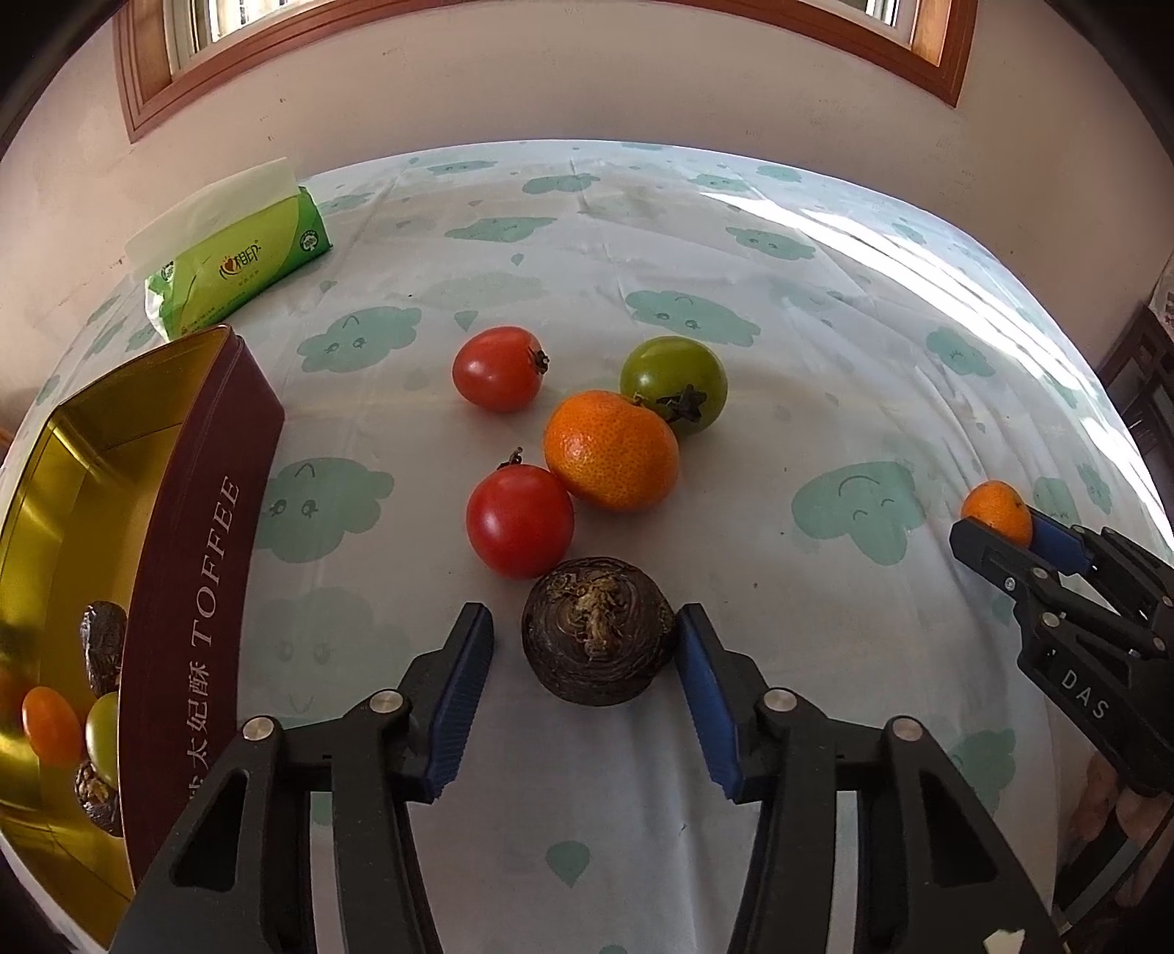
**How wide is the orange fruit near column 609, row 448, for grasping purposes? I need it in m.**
0.040 metres

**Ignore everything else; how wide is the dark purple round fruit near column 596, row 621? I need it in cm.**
3.7 centimetres

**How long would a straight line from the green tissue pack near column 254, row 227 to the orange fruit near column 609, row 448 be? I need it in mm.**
278 millimetres

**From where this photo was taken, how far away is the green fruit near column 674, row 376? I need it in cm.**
13.9 centimetres

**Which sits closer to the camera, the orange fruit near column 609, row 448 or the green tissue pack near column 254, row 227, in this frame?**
the orange fruit

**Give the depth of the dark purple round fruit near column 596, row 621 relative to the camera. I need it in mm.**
100 millimetres

